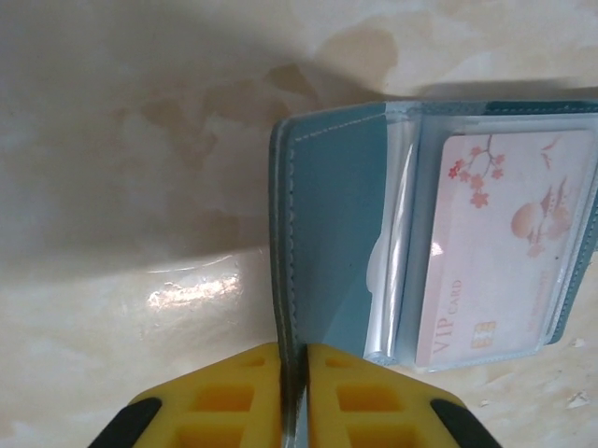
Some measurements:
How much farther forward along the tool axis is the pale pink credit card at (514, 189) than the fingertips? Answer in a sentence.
Looking down the gripper's axis, the fingertips are behind the pale pink credit card by 4.3 centimetres.
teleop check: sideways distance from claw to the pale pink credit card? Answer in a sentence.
The arm's lateral step to align the jaws with the pale pink credit card is 7.1 centimetres to the right.
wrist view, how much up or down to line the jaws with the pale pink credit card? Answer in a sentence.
To line the gripper up with the pale pink credit card in its own frame, it must move 3.1 centimetres up.
